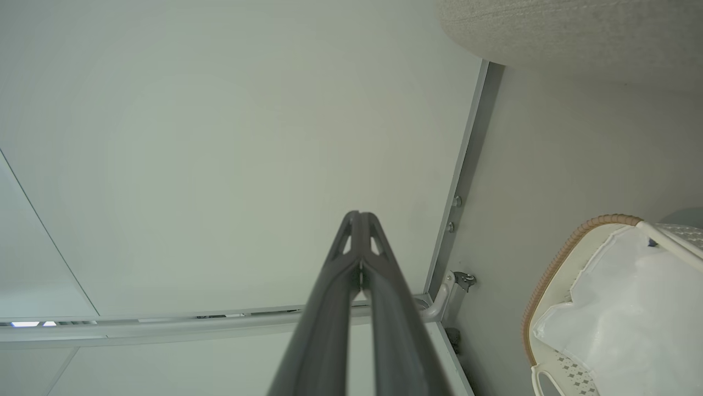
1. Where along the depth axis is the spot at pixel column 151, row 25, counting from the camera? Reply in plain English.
Measured from the camera, the spot at pixel column 151, row 25 is 53.5 cm away.
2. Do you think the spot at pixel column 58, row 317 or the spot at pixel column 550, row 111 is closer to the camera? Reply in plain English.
The spot at pixel column 58, row 317 and the spot at pixel column 550, row 111 differ in depth, and the closer of them is the spot at pixel column 550, row 111.
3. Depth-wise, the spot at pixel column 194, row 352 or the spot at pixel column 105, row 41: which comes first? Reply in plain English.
Of the spot at pixel column 194, row 352 and the spot at pixel column 105, row 41, the one in front from the camera's view is the spot at pixel column 105, row 41.
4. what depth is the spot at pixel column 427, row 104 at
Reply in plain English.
From the viewpoint of this photo, the spot at pixel column 427, row 104 is 69.1 cm away.
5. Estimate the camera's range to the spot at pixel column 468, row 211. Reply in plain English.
The z-distance from the camera to the spot at pixel column 468, row 211 is 86.2 cm.
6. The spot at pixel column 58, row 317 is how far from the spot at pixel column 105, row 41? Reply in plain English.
Measured in 3D, the distance from the spot at pixel column 105, row 41 to the spot at pixel column 58, row 317 is 89.9 cm.
